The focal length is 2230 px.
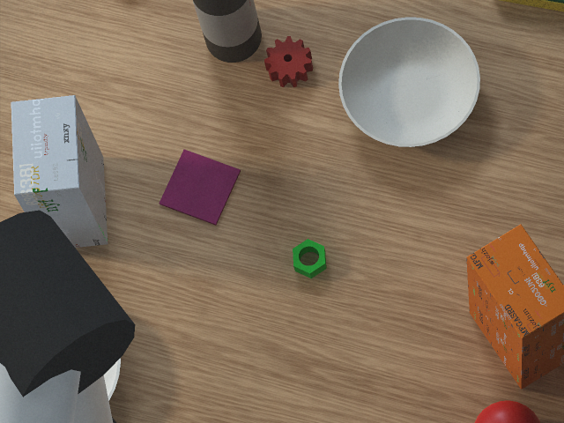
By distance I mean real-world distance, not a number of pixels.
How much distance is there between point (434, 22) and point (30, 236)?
75.6 cm

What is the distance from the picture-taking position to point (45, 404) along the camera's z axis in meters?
1.653

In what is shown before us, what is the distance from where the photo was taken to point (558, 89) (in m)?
2.305

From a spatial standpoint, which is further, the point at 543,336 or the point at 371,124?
the point at 371,124

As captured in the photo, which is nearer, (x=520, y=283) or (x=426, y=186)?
(x=520, y=283)

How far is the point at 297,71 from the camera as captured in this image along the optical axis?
2316 millimetres

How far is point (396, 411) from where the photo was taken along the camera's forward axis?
2.203 meters

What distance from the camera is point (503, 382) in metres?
2.203

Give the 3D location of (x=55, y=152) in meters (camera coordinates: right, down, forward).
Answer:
(-0.218, -0.057, 2.155)

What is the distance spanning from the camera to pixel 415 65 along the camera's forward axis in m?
2.325

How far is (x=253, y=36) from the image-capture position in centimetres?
232.1

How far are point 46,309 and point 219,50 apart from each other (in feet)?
2.422

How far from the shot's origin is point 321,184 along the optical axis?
2.293 metres

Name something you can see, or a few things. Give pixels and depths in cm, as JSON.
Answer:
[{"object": "tile", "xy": [199, 187], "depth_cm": 230.1}, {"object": "gear", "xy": [288, 62], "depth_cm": 232.1}]

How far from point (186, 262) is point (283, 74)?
0.221 meters

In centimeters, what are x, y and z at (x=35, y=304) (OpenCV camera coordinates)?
(-18.1, 6.8, 163.9)

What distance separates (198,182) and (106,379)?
9.05 inches
